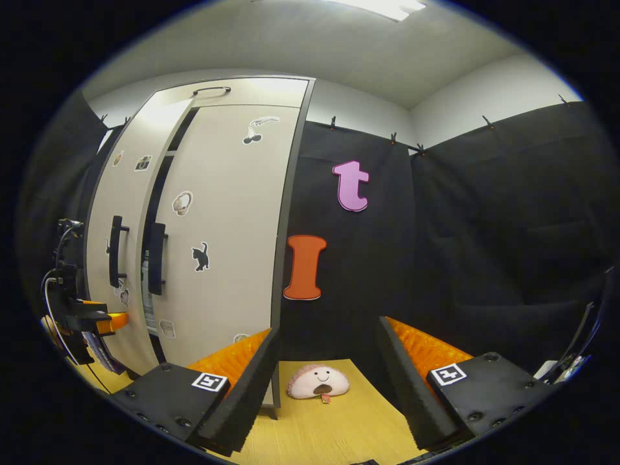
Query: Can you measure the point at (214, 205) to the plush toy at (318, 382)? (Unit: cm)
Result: The distance of the point at (214, 205) from the plush toy at (318, 382) is about 61.5 centimetres.
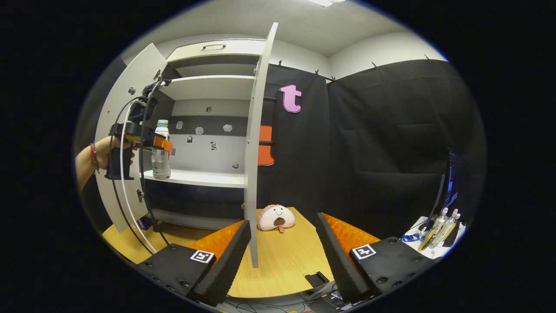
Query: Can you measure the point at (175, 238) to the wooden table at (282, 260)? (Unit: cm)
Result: The distance of the point at (175, 238) from the wooden table at (282, 260) is about 47.8 centimetres.
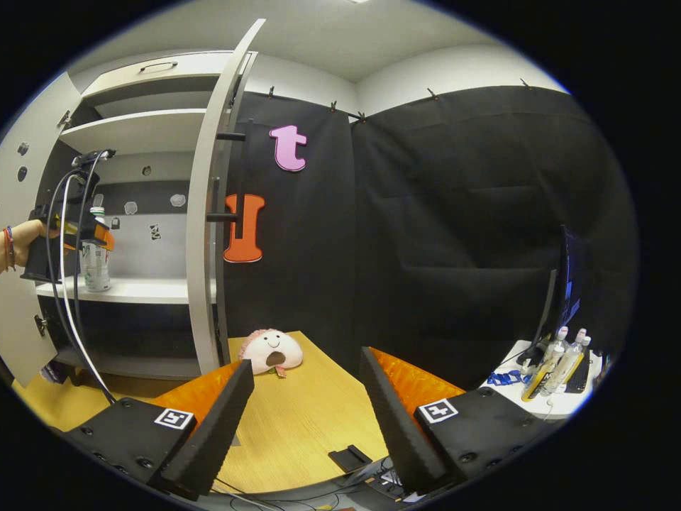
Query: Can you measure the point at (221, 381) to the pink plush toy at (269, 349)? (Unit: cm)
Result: The distance of the point at (221, 381) from the pink plush toy at (269, 349) is about 53.0 centimetres.
